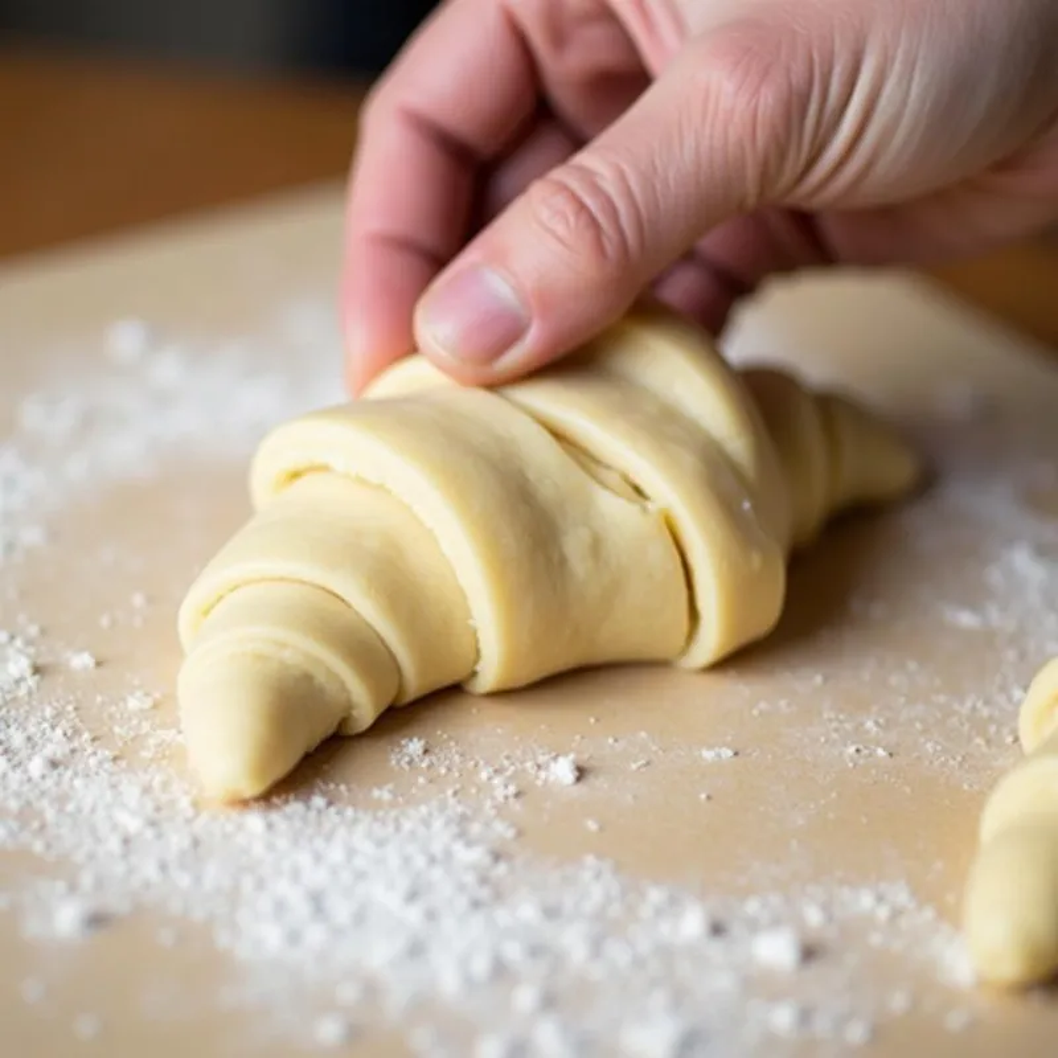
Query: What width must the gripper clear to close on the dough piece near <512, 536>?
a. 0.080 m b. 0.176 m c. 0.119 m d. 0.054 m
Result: d.
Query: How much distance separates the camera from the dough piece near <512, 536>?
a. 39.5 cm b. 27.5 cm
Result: a.
